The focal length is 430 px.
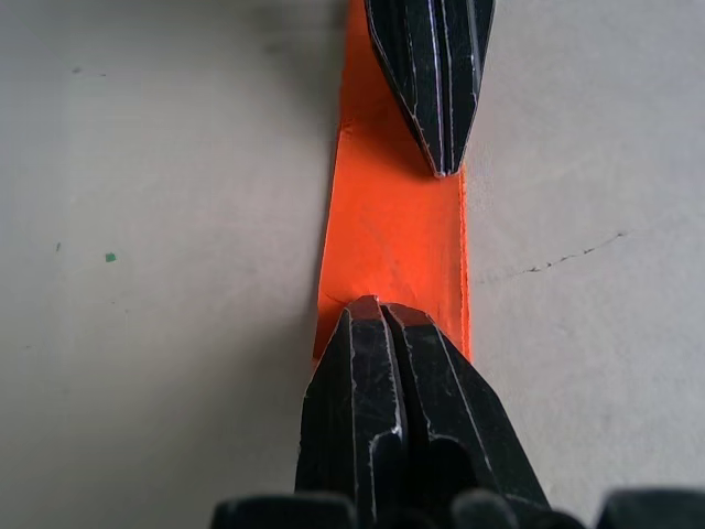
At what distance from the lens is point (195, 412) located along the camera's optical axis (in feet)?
0.331

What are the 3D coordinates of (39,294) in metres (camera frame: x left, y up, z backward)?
(0.081, -0.008, -0.110)

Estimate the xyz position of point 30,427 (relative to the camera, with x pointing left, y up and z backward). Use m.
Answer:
(0.074, -0.038, -0.098)

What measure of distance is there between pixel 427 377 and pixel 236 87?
11.3 cm

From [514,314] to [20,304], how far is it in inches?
4.97

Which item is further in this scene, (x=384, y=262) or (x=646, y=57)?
(x=646, y=57)

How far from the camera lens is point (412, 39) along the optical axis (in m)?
0.105

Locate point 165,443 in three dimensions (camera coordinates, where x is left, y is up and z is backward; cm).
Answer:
(4.3, -4.1, -9.8)

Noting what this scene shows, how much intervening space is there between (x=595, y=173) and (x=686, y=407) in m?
0.066

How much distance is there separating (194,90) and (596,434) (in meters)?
0.148

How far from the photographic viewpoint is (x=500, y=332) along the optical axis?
0.354 ft

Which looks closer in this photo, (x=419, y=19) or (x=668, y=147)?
(x=419, y=19)

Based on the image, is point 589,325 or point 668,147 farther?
point 668,147

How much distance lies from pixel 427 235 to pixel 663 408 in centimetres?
6.9

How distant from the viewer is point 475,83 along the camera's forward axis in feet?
0.363

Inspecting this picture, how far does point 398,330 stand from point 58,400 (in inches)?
3.22

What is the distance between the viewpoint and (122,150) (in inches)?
5.06

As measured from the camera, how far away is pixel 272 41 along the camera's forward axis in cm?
14.6

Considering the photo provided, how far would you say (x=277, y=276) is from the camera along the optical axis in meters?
0.114

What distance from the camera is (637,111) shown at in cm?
13.4

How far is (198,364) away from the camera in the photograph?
10.5 cm
